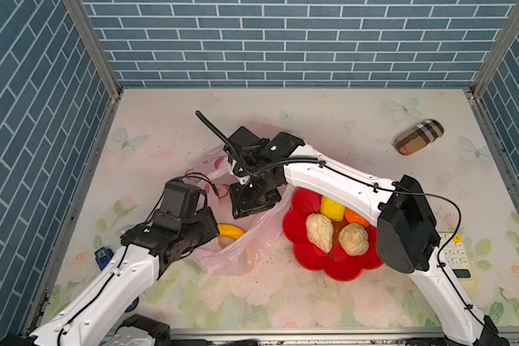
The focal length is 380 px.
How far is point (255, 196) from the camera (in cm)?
76.5
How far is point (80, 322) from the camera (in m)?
0.453
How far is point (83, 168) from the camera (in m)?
1.092
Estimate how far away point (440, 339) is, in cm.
77.5
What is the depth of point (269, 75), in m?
1.236
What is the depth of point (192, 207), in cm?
69.0
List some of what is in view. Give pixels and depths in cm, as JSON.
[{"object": "plaid glasses case", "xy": [428, 130], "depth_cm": 109.2}]
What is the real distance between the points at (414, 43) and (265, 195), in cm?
68.4
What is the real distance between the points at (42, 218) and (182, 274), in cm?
35.9
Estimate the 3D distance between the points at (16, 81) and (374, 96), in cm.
96.1
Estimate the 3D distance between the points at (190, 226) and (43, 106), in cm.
49.3
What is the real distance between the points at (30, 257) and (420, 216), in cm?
83.4
